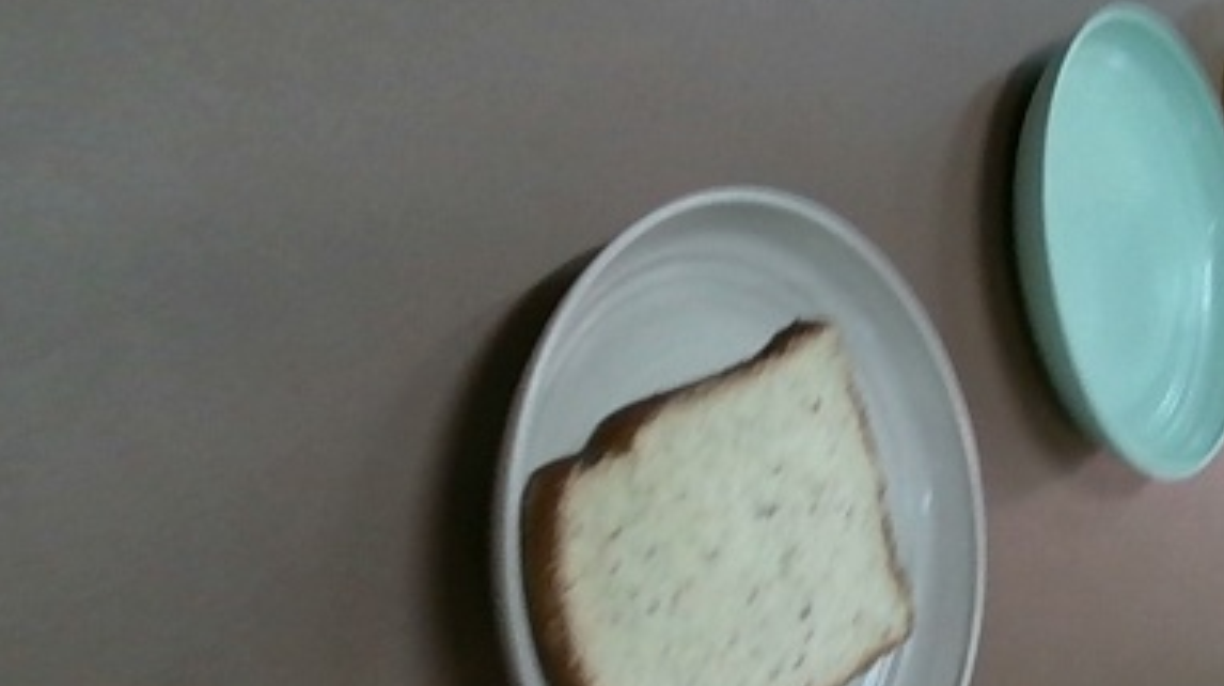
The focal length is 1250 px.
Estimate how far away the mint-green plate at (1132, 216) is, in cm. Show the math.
Actual span ≈ 20.0 cm
Edge pixels: (1108, 9), (1160, 477)
Span in pixels = √((1160 - 1108)² + (477 - 9)²) = 471 px
Distance = focal length · actual span / span in pixels = 1250 · 20.0 / 471 = 53.1 cm
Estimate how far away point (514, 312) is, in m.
0.326
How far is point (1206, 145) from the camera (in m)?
0.597
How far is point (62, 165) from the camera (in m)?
0.249
